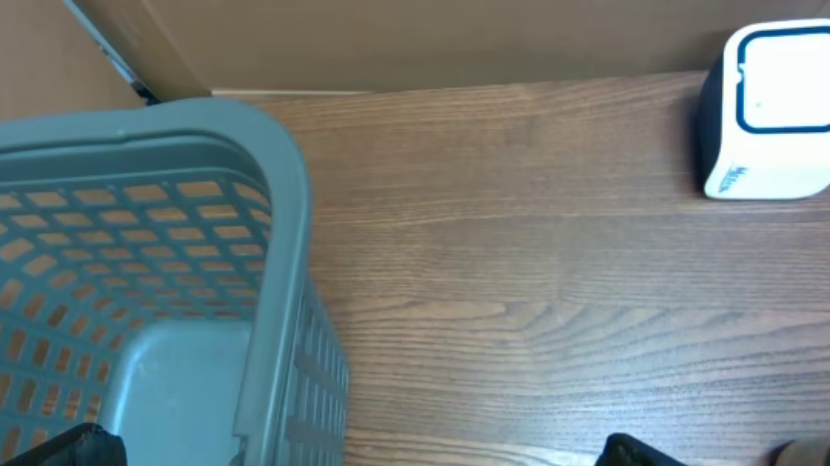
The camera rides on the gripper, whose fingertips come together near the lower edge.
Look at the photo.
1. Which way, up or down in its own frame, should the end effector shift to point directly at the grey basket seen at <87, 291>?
down
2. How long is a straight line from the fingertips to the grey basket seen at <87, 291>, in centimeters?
39.5
